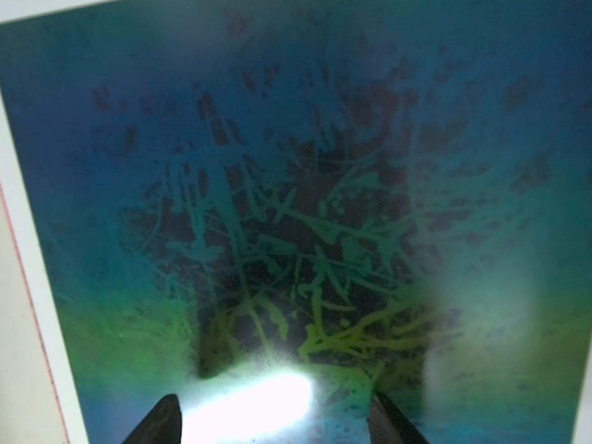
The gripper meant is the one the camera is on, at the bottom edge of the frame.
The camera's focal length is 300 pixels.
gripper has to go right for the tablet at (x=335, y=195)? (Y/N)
Y

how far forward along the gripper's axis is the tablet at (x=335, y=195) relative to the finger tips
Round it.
about 2 cm

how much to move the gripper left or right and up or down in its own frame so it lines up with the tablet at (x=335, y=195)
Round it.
right 2 cm and up 6 cm

